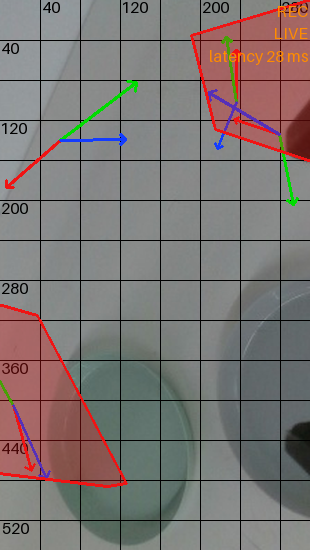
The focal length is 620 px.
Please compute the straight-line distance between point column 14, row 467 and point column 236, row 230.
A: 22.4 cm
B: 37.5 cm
B
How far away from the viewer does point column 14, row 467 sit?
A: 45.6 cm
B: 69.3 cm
B
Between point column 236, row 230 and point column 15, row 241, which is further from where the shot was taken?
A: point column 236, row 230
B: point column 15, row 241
B
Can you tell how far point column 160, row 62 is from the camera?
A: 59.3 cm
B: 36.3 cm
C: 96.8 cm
A
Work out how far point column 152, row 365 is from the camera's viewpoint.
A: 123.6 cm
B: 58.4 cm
B
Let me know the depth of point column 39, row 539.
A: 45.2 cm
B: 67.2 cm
B
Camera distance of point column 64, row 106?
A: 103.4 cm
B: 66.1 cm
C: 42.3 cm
B
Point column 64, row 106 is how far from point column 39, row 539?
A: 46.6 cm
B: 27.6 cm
A
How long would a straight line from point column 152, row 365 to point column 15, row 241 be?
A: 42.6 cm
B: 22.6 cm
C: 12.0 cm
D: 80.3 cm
B
